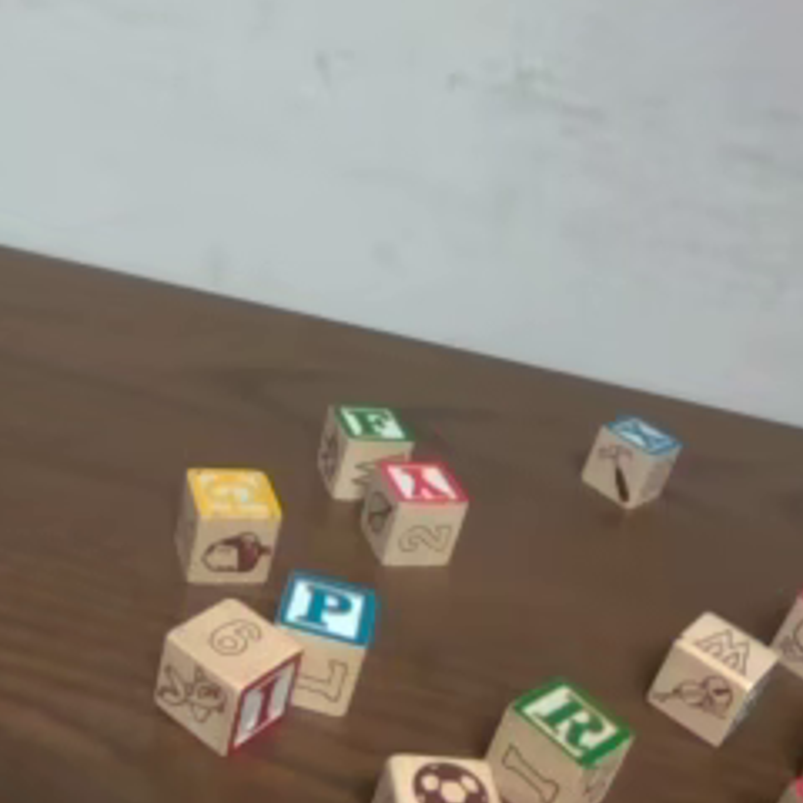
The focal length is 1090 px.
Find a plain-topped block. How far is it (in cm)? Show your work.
Pixel: (717, 667)
Endpoints: (684, 724), (740, 629)
Size in the image = √((740 − 684)² + (724 − 629)²) = 110 px
Physical size ≈ 3.9 cm
Depth = focal length × physical size / size in the image = 1090 × 3.9 / 110 = 38.6 cm
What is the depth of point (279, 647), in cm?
32.6
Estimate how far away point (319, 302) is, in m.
0.614
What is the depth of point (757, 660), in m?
0.376
